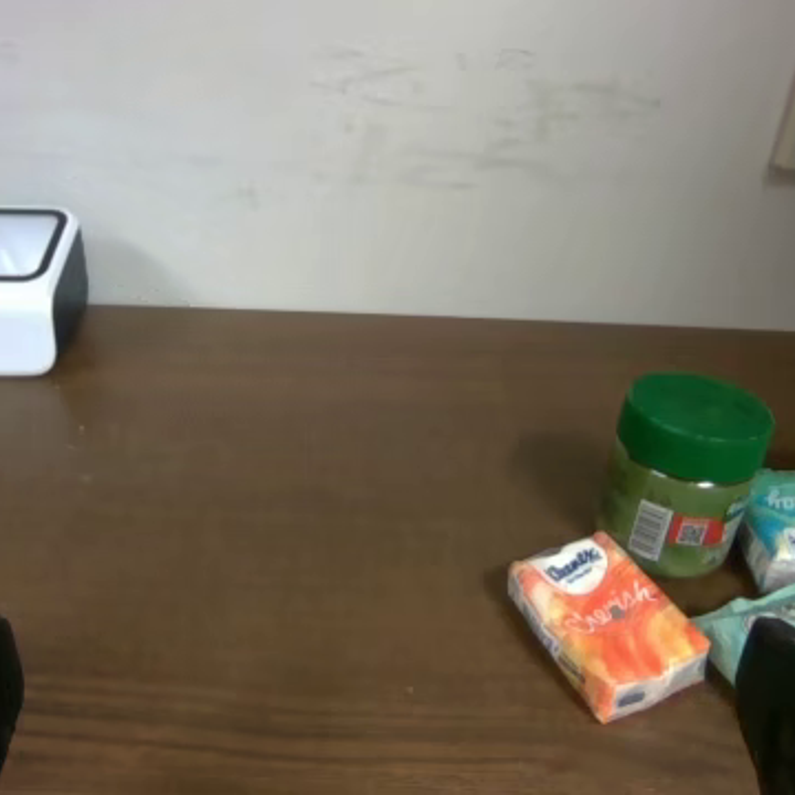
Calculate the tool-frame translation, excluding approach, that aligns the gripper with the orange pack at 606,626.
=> 0.095 metres to the right, 0.136 metres down
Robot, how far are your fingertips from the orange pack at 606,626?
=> 0.228 metres
